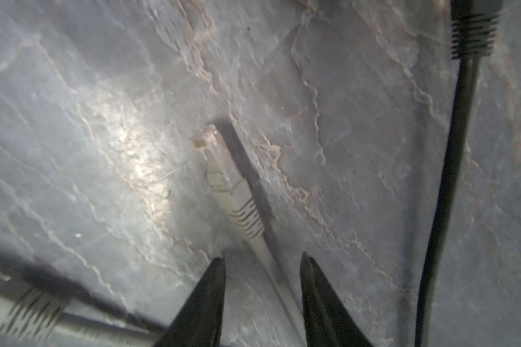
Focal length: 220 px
- horizontal and vertical fingertip correction for the ribbed black plug at 475,6: right by 7.7 cm, up by 9.3 cm
- fingers to the ribbed black plug at 475,6 forward along the gripper's pointing direction: 2.9 cm
